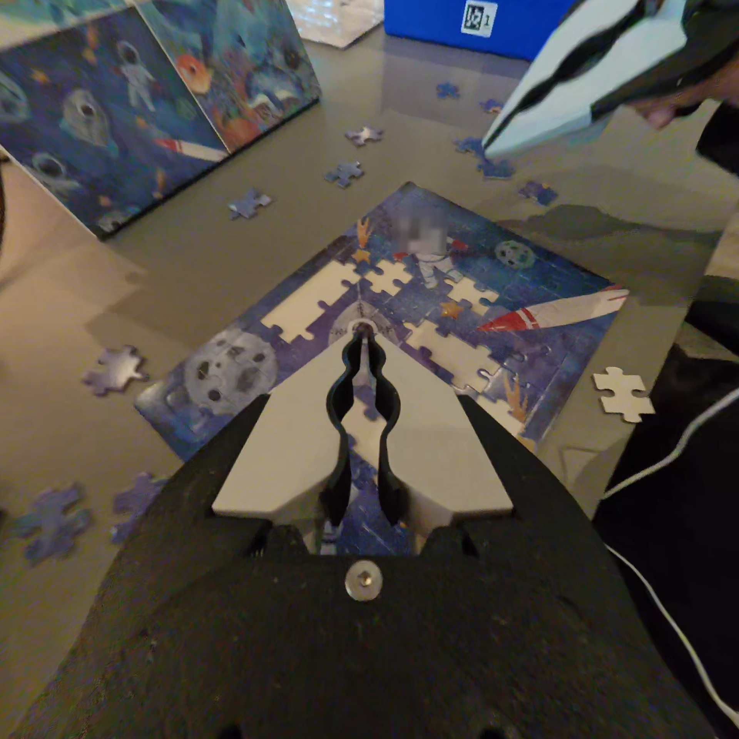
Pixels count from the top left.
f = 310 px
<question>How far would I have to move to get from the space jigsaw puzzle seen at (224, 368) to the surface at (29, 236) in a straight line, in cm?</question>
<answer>23.0 cm or so.</answer>
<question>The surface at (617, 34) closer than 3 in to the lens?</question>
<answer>No.</answer>
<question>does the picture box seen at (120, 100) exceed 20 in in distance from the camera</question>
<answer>No.</answer>
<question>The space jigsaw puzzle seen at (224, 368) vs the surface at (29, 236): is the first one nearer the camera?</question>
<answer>Yes.</answer>
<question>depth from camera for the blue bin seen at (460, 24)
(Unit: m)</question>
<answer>Roughly 0.419 m from the viewpoint.</answer>
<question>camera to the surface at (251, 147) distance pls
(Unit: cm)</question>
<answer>Roughly 33.0 cm from the viewpoint.</answer>
